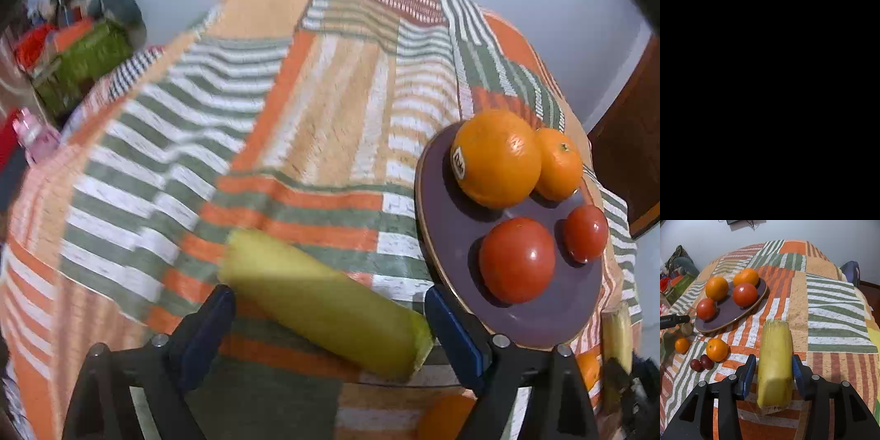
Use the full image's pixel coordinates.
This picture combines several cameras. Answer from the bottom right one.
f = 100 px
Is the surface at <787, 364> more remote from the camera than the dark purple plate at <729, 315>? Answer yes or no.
no
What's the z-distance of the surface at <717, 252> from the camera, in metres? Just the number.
0.954
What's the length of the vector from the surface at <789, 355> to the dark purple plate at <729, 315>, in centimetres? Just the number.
15.5
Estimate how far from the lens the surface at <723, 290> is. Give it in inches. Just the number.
9.1
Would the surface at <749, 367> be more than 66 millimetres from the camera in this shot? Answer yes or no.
yes
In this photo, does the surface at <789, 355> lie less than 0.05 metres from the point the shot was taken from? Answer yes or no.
no
